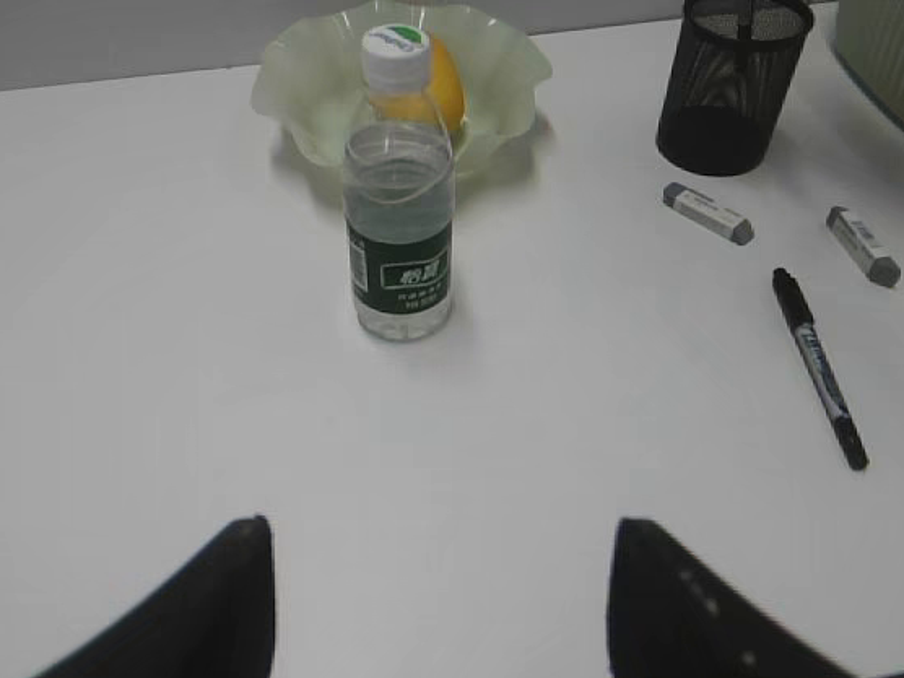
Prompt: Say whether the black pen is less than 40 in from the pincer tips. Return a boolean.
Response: true

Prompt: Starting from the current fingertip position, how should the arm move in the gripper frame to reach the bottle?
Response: left by 0.6 in / up by 0.8 in / forward by 11.5 in

